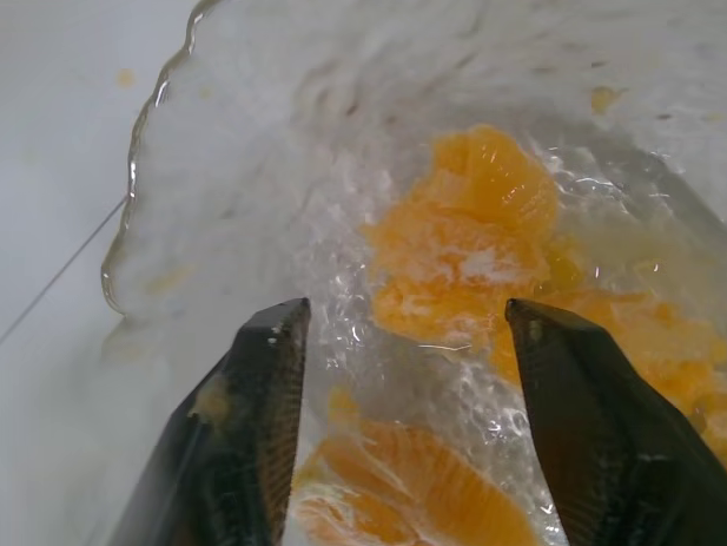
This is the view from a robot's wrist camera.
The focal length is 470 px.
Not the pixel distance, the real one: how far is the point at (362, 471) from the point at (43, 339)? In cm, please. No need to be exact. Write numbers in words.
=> fifteen centimetres
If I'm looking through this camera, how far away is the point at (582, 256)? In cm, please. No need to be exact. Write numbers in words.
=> twelve centimetres
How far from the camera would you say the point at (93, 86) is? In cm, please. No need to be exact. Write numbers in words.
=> eighteen centimetres
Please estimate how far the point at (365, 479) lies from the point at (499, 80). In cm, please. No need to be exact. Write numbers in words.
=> twelve centimetres
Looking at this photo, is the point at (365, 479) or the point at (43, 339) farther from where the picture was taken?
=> the point at (43, 339)
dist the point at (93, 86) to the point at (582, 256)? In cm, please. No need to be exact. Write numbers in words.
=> nineteen centimetres
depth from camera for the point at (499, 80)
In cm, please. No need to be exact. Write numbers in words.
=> fourteen centimetres
